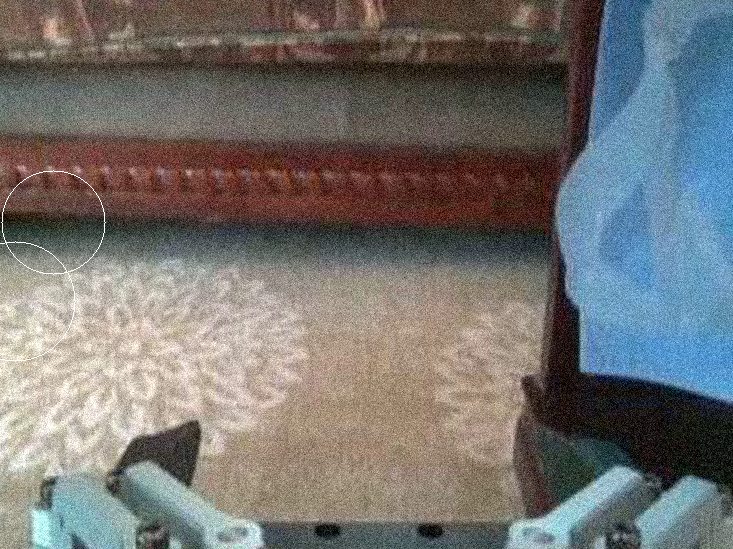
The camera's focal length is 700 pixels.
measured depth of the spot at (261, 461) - 703 mm
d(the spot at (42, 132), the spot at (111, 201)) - 120 mm
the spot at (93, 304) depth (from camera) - 943 mm
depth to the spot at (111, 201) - 963 mm
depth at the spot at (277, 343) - 880 mm
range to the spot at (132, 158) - 949 mm
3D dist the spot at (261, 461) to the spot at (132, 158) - 421 mm
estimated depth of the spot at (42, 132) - 946 mm
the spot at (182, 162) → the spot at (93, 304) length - 190 mm
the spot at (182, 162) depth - 952 mm
